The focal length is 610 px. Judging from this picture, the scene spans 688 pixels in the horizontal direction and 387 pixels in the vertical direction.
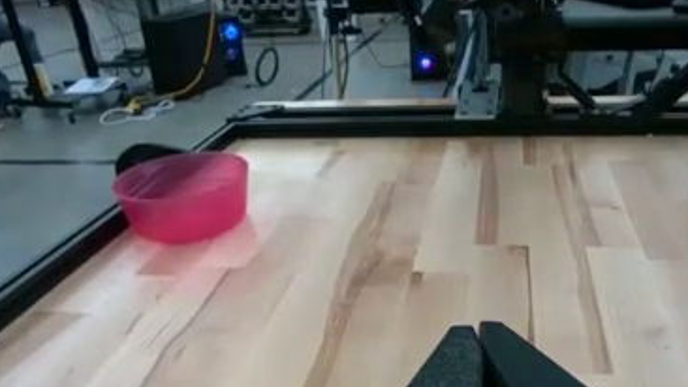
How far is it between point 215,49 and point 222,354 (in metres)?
4.755

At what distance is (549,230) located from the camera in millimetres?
489

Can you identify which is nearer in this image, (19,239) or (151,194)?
(151,194)

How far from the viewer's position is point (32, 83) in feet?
14.902

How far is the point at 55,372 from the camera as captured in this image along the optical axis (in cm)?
38.2

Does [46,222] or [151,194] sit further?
[46,222]

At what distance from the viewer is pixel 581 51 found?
1181 millimetres

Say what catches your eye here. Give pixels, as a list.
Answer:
- pink bowl (183,194)

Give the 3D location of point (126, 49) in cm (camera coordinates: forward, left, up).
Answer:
(506.5, 166.8, 110.6)

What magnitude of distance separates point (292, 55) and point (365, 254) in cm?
514.0

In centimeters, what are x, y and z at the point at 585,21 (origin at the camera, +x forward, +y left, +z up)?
(115.4, -46.7, 33.2)

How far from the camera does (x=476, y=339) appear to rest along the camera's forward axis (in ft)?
0.309

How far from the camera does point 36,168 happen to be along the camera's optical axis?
143.97 inches

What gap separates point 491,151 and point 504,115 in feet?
0.243

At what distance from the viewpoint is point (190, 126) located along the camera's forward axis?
4.139m

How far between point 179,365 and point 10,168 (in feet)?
12.358

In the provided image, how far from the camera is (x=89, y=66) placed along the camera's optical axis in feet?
15.891

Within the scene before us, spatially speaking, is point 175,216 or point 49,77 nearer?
point 175,216
